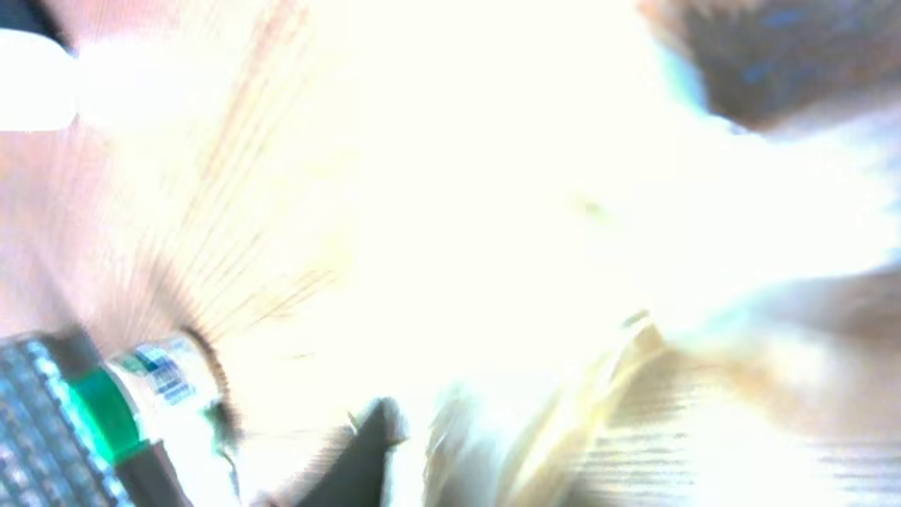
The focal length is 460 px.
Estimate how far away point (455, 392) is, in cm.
19.5
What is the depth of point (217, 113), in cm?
23.4
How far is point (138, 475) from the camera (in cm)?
60.7
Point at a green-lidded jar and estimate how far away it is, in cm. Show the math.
Location: (151, 387)
Endpoints: (124, 354), (168, 434)
Apparent span = √((168 - 124)² + (434 - 354)²) = 91 px
Physical span ≈ 6.7 cm
Distance from the camera = focal length × physical span / apparent span = 460 × 6.7 / 91 = 33.9 cm
